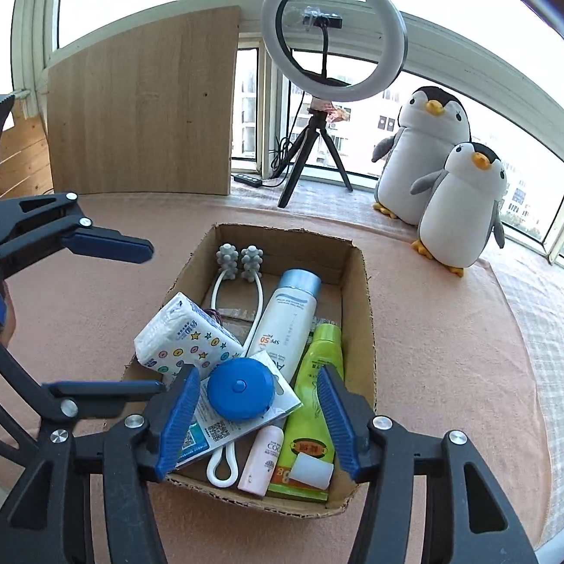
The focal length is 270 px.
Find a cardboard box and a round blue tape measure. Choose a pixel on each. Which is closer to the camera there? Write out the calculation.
Cardboard box: pixel (334, 259), depth ≈ 29.9 cm
Round blue tape measure: pixel (240, 384), depth ≈ 18.7 cm
Comparison: 18.7 < 29.9
Answer: round blue tape measure
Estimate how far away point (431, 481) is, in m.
0.060
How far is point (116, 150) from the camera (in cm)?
47.5
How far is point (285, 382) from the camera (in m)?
0.202
